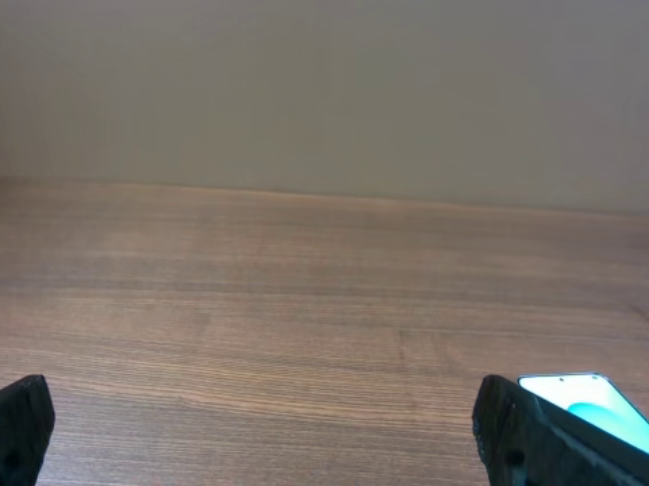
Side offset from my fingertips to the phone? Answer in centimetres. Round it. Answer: About 23cm to the right.
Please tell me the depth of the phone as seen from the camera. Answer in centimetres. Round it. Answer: Close to 31cm.
